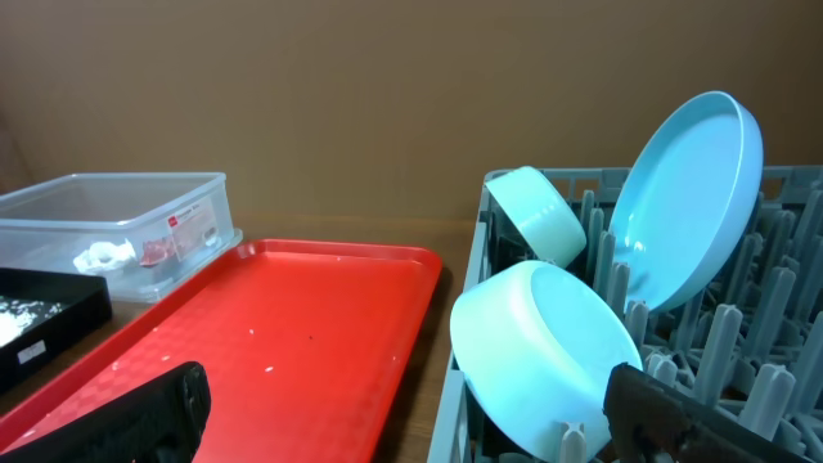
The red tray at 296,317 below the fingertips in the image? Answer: No
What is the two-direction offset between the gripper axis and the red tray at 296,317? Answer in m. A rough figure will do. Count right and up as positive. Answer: -0.12, -0.20
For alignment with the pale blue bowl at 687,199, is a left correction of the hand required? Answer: No
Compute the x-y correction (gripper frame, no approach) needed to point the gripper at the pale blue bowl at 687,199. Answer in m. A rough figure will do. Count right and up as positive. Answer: 0.23, -0.05
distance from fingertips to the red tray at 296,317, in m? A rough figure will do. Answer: 0.37
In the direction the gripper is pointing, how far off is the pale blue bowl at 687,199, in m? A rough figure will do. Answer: 0.26
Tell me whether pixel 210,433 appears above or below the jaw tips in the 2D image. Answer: Below
